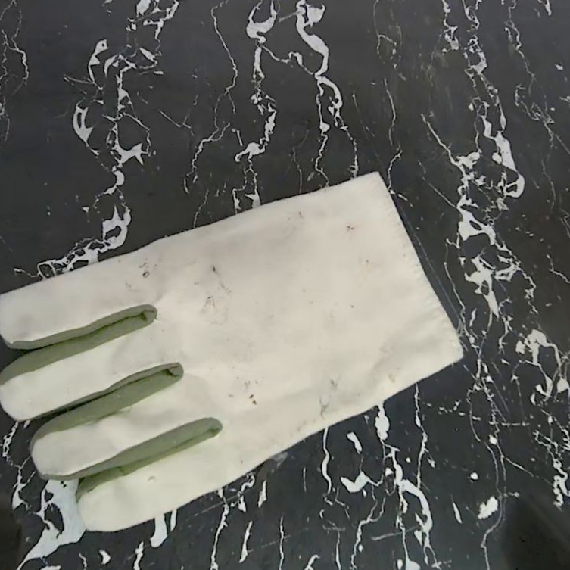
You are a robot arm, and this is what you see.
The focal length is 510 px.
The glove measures 13.6 cm across.
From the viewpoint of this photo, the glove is 29.6 cm away.
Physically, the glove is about 24.0 cm in length.
